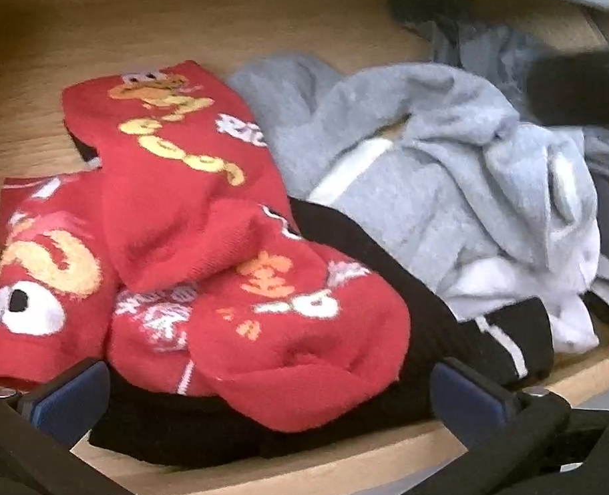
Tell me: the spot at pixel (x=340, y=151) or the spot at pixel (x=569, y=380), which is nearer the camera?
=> That's the spot at pixel (x=569, y=380).
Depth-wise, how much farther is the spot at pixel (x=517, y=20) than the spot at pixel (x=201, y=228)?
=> That's about 11.3cm.
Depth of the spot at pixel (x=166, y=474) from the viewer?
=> About 17.9cm.
